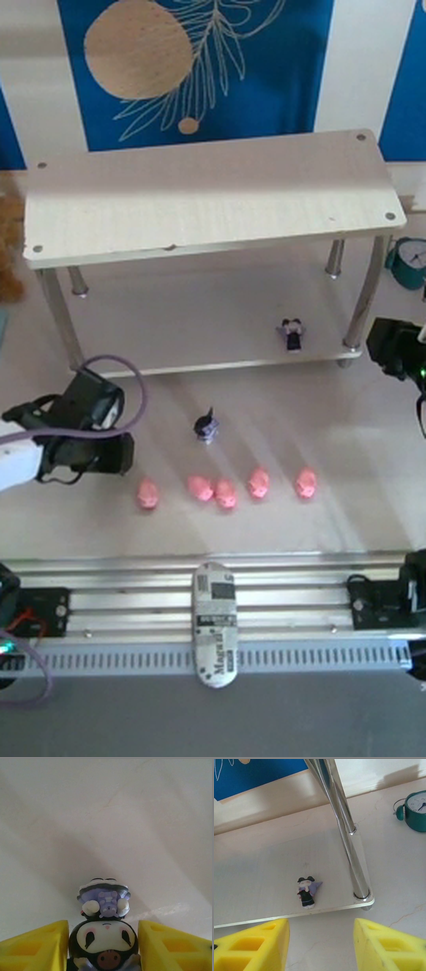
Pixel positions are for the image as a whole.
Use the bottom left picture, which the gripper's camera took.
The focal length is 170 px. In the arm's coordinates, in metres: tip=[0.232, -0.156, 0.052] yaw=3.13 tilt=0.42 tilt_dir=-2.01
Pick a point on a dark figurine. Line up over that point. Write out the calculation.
Dark figurine: pixel (103, 940)
Where the gripper would land: (103, 929)
Gap right in the image ≈ -0.002 m
Gap up in the image ≈ 0.000 m
Image right, in the arm's axes = (cos(yaw), sin(yaw)) = (cos(3.13), sin(3.13)) = (-1.000, 0.012)
Image up, in the arm's axes = (-sin(yaw), cos(yaw)) = (-0.012, -1.000)
Move = gap right × image right + gap up × image up = -0.002 × (-1.000, 0.012) + 0.000 × (-0.012, -1.000) = (0.002, 0.000) m
New position = tip + move = (0.232, -0.156) + (0.002, 0.000) = (0.234, -0.156) m
Distance to move = √(0.002² + 0.000²) = 0.002 m
Already lined up (within 0.02 m)? 0.002 < 0.02, so yes
